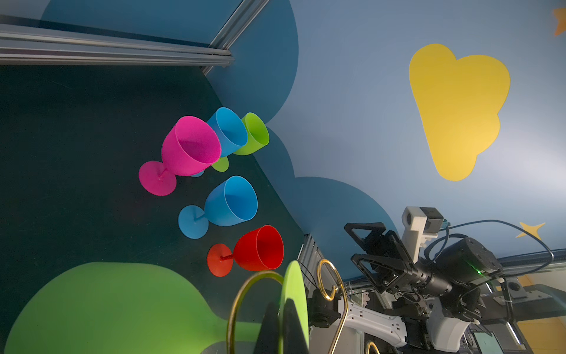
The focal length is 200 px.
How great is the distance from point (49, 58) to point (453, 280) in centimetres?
73.6

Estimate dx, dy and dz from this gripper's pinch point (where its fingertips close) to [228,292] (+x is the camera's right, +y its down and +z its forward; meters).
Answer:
(-0.119, 0.161, 0.383)

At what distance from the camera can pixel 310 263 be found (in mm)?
814

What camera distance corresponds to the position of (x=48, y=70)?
341 millimetres

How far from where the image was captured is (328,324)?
0.54 m

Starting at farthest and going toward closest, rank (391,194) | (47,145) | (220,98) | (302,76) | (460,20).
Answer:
(220,98) > (391,194) > (302,76) > (460,20) > (47,145)

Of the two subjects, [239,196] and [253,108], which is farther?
[253,108]

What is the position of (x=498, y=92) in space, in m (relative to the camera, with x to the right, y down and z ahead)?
(0.519, -0.234, 0.473)

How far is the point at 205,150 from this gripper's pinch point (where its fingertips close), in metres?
0.34

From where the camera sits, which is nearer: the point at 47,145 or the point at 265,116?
the point at 47,145

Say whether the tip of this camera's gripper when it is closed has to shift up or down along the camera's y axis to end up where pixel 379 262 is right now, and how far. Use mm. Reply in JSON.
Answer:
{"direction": "down", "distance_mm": 52}

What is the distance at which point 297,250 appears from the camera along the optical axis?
78.5 cm

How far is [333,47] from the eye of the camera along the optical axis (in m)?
0.54

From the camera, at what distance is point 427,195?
0.64 metres

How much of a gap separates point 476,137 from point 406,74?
0.24 m

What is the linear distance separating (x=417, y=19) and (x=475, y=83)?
0.658 ft

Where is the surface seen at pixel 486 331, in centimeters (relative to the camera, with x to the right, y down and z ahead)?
(56.1, 33.5, 53.3)

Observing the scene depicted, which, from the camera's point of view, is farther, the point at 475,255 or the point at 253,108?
the point at 253,108

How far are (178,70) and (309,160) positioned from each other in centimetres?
48.2

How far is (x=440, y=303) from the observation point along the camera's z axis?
39.5cm

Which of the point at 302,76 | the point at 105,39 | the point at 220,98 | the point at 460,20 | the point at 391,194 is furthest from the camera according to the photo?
the point at 220,98

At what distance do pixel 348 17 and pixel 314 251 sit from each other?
749 mm

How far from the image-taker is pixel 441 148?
1.857ft

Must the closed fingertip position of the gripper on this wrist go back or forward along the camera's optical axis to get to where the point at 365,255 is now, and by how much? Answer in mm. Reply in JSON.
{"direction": "forward", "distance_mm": 244}

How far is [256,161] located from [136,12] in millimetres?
454

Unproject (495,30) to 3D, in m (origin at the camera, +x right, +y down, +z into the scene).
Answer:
(0.464, -0.335, 0.430)

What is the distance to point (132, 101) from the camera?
0.44 metres
